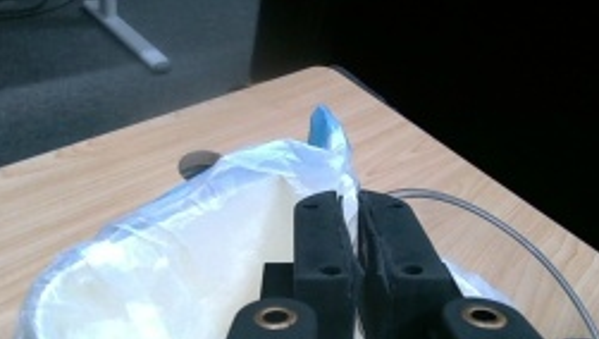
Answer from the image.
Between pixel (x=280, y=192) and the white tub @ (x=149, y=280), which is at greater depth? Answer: pixel (x=280, y=192)
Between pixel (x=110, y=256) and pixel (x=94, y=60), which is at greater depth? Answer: pixel (x=94, y=60)
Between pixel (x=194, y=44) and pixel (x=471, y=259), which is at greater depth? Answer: pixel (x=194, y=44)
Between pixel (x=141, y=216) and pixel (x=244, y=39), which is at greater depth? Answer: pixel (x=244, y=39)
